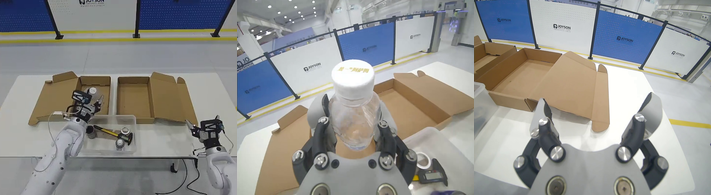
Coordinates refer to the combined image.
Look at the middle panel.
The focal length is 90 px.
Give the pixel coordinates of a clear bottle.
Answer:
(353, 120)

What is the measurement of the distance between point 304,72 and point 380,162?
249.6 cm

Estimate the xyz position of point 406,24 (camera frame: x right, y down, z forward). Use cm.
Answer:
(136.2, -199.3, 212.2)

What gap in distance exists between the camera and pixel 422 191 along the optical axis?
0.676ft

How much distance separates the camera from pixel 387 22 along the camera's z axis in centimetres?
206.1

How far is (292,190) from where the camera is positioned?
0.213m

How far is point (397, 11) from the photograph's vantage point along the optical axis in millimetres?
2653

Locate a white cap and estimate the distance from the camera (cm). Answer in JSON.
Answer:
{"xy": [352, 81], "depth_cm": 7.2}

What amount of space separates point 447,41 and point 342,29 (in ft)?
13.462

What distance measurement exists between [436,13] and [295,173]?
13.124ft

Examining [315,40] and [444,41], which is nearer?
[315,40]

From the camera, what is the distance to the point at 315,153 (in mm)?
66

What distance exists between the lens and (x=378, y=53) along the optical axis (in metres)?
2.407

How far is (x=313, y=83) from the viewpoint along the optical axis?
2353 millimetres

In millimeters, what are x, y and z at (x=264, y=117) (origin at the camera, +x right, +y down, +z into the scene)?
(-2095, 390, 1951)

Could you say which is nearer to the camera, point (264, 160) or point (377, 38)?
point (264, 160)

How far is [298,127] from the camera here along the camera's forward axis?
0.399m

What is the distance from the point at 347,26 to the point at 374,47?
957 mm

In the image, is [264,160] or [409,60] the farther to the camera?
[409,60]
